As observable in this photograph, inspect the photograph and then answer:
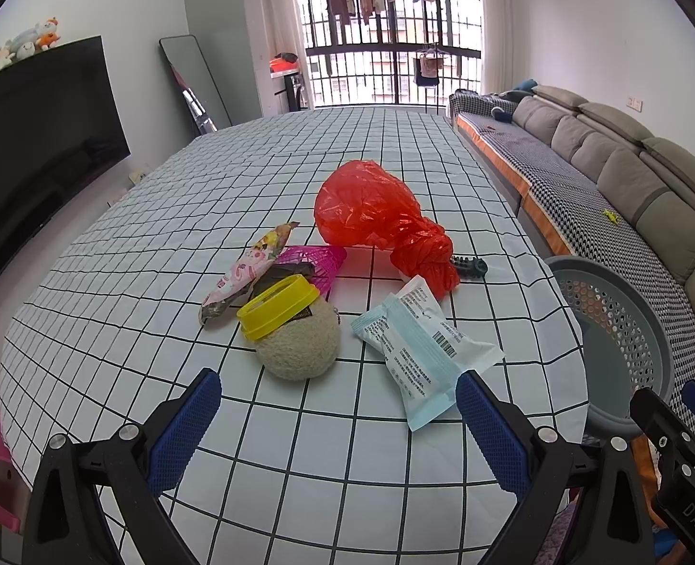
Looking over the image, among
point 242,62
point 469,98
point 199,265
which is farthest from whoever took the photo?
point 469,98

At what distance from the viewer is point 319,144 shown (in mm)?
649

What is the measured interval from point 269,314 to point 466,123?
2.467 metres

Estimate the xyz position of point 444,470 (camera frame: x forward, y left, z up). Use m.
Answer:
(0.156, -0.065, -0.122)

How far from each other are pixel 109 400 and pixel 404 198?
0.341 metres

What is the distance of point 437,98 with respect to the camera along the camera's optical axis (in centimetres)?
307.3

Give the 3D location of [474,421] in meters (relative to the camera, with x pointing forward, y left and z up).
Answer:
(0.090, -0.046, -0.050)

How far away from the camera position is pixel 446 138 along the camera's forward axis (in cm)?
65.3

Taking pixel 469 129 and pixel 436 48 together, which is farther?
pixel 436 48

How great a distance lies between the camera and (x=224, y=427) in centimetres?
18.7

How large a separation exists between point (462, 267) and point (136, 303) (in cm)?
37.9

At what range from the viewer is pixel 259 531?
5.11 inches

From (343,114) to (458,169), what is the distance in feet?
1.946

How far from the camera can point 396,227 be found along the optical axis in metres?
0.250

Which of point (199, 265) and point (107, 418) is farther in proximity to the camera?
point (199, 265)

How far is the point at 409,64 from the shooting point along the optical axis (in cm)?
301.6

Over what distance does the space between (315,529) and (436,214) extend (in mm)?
373

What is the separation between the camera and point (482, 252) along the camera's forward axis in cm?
31.4

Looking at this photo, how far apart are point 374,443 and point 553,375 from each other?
15.7 cm

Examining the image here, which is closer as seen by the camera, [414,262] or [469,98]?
[414,262]

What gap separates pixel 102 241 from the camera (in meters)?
0.435

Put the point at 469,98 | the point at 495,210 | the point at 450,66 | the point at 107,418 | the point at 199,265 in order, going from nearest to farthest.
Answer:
the point at 107,418 → the point at 199,265 → the point at 495,210 → the point at 469,98 → the point at 450,66

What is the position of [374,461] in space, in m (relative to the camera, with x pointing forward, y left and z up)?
(0.166, -0.018, -0.117)
